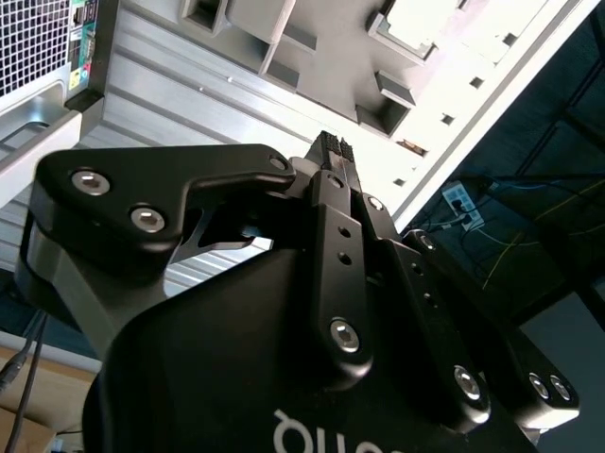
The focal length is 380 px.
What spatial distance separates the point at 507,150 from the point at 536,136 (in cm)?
9.5

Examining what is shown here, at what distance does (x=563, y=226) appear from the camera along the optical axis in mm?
1409

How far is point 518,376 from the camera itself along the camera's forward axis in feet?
0.296

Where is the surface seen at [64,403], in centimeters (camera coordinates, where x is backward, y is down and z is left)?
(-103.0, 49.7, 65.6)

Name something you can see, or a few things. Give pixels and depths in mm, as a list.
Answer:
- plate (330, 57): 322 mm

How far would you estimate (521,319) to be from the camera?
173.1 cm

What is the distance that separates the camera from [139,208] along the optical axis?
0.254 feet

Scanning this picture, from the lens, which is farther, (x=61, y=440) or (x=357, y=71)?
(x=61, y=440)

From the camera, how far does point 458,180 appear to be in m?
1.339

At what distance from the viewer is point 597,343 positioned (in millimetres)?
1409

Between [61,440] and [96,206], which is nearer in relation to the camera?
[96,206]

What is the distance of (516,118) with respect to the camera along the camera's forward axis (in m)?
1.190

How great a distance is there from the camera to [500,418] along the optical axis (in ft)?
0.273

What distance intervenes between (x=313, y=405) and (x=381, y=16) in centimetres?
30.3

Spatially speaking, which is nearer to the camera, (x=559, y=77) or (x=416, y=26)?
(x=416, y=26)

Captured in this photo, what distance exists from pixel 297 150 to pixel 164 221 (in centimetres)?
32.0

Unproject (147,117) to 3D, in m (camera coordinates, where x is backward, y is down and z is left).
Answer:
(-0.371, -0.107, 0.152)

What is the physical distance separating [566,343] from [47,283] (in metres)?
1.906
